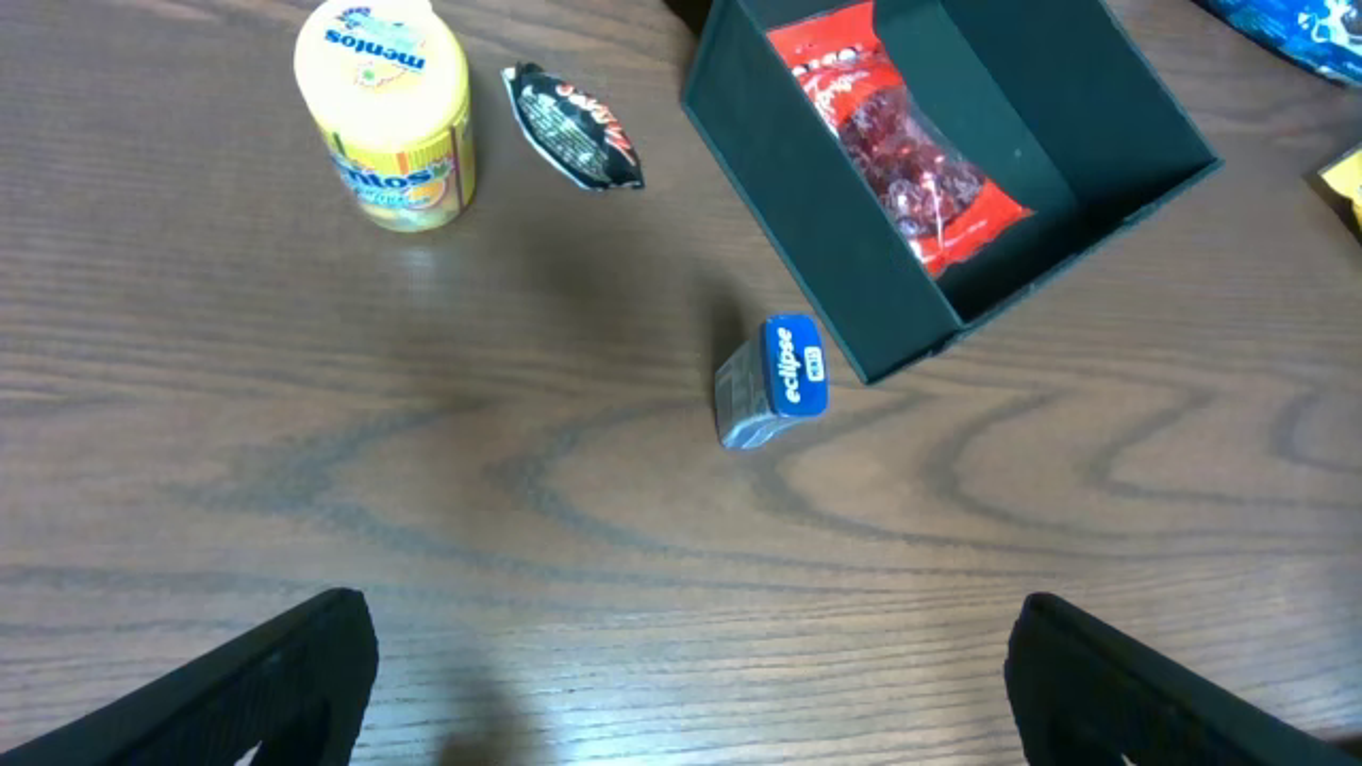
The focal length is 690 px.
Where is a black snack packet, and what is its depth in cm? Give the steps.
Pixel: (569, 124)
Opposite edges: (503, 77), (643, 185)
Size in the image = sqrt((643 - 503)^2 + (185 - 77)^2) = 177 px
Actual size ≈ 8.3 cm
Distance from the camera = focal length * actual size / size in the image = 690 * 8.3 / 177 = 32.4 cm
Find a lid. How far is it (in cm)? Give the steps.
Pixel: (379, 64)
Opposite edges: (296, 75), (467, 75)
Size in the image = 467 - 296 = 171 px
Actual size ≈ 5.5 cm
Distance from the camera = focal length * actual size / size in the image = 690 * 5.5 / 171 = 22.2 cm
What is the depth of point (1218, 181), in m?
0.453
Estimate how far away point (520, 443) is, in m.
0.302
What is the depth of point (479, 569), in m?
0.286
